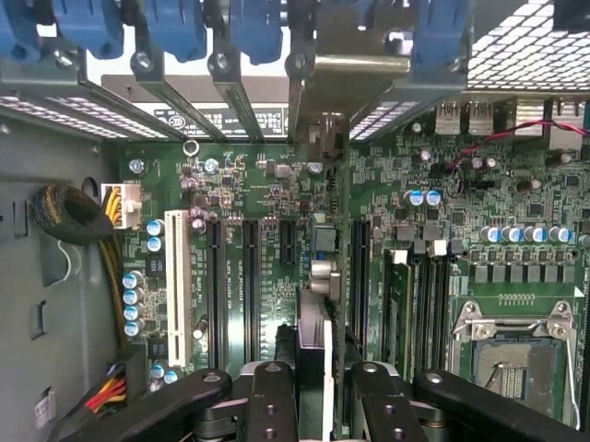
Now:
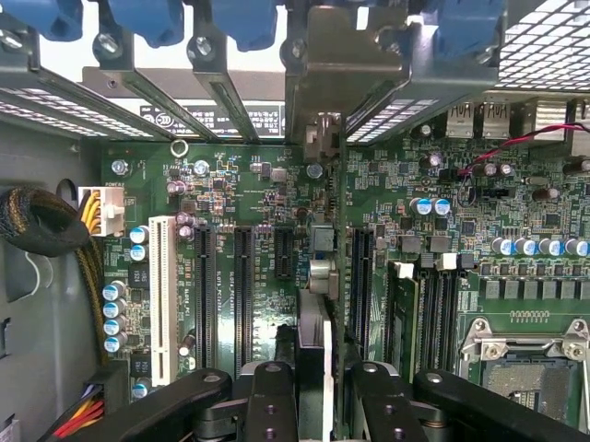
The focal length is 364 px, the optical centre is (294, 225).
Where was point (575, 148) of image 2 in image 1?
[553, 142]
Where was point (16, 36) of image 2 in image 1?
[68, 55]
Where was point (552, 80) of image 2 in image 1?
[528, 81]
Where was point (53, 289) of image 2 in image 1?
[80, 276]
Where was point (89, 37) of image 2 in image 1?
[128, 55]
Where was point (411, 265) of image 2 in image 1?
[405, 252]
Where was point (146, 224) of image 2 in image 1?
[161, 218]
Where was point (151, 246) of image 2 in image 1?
[167, 237]
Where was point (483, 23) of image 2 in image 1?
[448, 39]
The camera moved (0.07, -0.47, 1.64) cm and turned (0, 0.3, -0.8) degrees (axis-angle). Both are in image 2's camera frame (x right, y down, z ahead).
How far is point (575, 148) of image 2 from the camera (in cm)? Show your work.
In image 1: (553, 142)
Lens distortion: small
Without the rotation = (553, 142) rotated by (0, -0.3, 0.8) degrees = (551, 146)
Disparity in x = 551 - 575 = -24 px
Pixels from centre = 551 - 294 = 257 px
Depth = (focal length * move right - pixels from centre * move ahead) / disparity = (364 * 0.07 - 257 * 1.64) / (-24) = (25.48 - 421.48) / (-24) = -396 / (-24) = 16.5 cm
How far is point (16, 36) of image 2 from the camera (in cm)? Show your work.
In image 1: (68, 55)
Lens distortion: small
Without the rotation = (68, 55) rotated by (0, -0.3, 0.8) degrees = (68, 51)
Disparity in x = 68 - 16 = 52 px
Pixels from centre = 68 - 294 = -226 px
Depth = (focal length * move right - pixels from centre * move ahead) / disparity = (364 * 0.07 - (-226) * 1.64) / 52 = (25.48 - (-370.64)) / 52 = 396.12 / 52 = 7.6 cm
